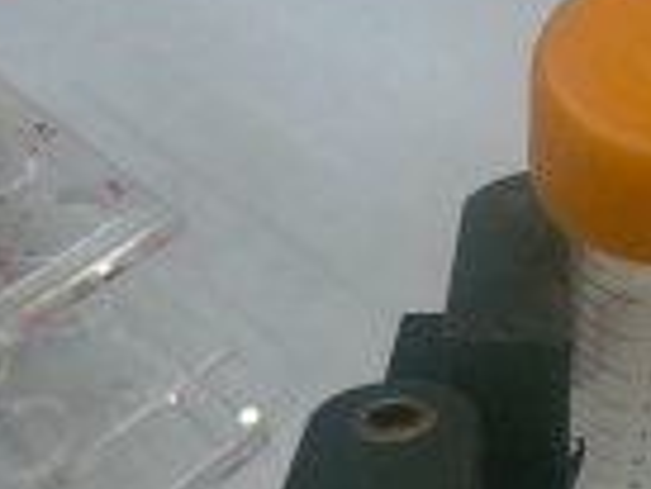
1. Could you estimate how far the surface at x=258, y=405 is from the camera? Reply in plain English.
Somewhere near 24.9 cm.
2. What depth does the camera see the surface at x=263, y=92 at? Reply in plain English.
It's about 33.3 cm away.
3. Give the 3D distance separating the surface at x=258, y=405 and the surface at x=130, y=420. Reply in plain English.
Estimated: 4.3 cm.
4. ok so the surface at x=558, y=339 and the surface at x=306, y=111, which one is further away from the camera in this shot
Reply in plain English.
The surface at x=306, y=111 lies farther out.
